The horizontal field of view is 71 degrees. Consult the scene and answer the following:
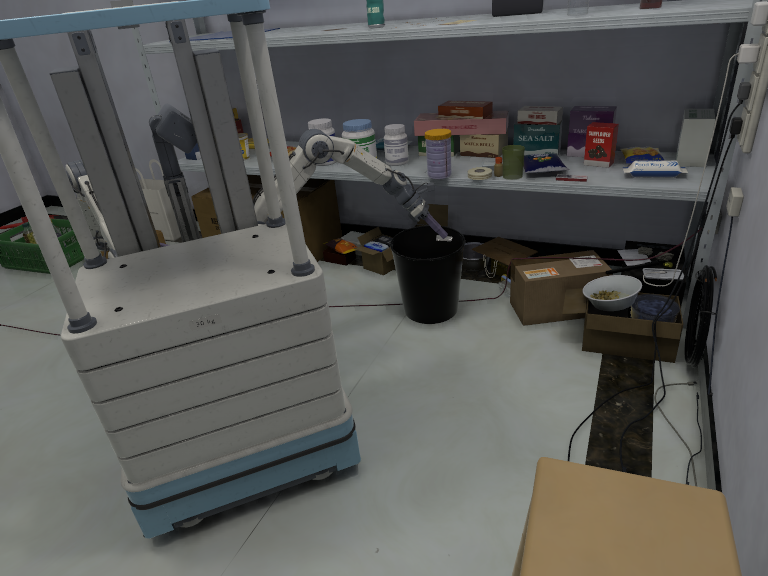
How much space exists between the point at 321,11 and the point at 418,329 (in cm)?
141.5

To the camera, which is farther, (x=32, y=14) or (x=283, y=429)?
(x=32, y=14)

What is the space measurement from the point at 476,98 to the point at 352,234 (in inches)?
34.00

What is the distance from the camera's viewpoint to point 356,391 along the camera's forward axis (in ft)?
5.734

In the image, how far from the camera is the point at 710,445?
1.353 meters

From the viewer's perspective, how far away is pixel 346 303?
2233mm

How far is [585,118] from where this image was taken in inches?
77.25

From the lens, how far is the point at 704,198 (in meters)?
1.656

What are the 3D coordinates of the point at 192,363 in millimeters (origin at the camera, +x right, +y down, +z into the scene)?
(-398, 157, 1121)

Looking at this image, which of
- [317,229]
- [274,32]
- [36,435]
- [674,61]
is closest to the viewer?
[36,435]

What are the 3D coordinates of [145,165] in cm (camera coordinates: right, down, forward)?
(-140.3, -72.1, 317.3)

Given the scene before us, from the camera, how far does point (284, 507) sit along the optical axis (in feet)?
4.533

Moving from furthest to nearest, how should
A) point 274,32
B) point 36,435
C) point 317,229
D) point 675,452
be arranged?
point 317,229 > point 274,32 > point 36,435 > point 675,452

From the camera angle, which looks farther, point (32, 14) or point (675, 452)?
point (32, 14)

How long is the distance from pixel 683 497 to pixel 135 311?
1012 millimetres

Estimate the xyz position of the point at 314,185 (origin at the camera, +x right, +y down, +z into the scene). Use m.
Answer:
(-0.327, -0.482, 2.538)

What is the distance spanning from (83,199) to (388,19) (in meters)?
1.357

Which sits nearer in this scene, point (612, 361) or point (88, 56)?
point (88, 56)

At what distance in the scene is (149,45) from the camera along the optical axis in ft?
7.288

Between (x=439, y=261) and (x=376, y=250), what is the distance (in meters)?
0.564

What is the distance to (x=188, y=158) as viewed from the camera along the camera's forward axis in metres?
2.513

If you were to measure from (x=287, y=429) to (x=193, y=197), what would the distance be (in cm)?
163.7

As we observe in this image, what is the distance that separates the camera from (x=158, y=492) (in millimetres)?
1226
